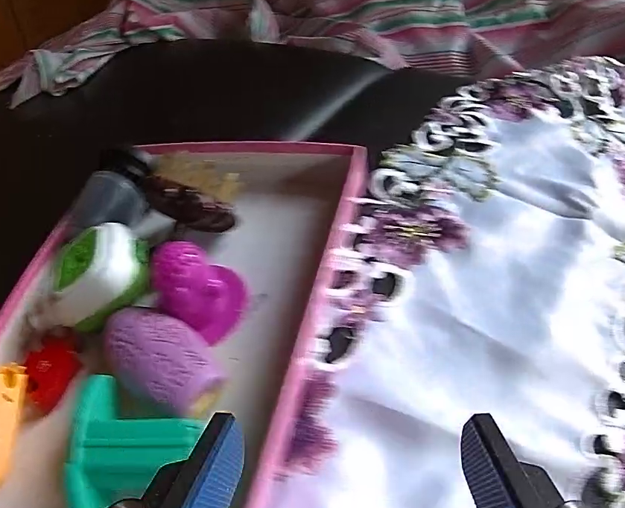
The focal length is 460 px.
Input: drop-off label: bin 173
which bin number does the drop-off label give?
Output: the label says bin 173.
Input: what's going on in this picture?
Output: a gripper is reaching over a dark surface with a box of colorful small toy-like items next to a shiny white cloth with a flowery border.
Input: Can you tell me whether the point seen at (116, 450) or pixel (92, 286) is closer to the camera?
Output: point seen at (116, 450)
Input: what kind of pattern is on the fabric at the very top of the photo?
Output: colorful stripes
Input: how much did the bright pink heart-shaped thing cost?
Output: i can't tell its price from a photo.
Input: Tell me the distance from the viewpoint to the pink-rimmed tray seen at (321, 293). Give it in cm. Roughly is fine.
Output: 21
